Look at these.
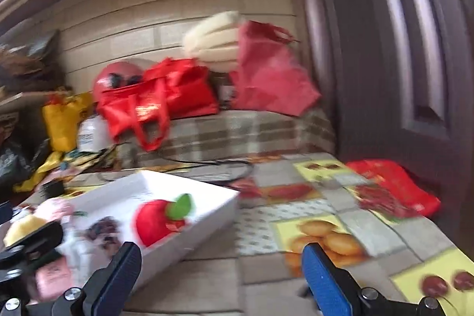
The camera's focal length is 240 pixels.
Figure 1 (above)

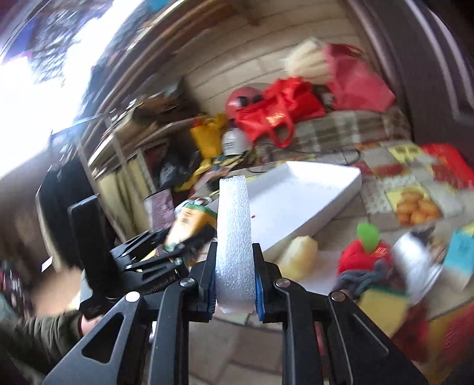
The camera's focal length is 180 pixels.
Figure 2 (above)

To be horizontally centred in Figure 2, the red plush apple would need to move left.
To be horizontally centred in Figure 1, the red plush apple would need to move right.
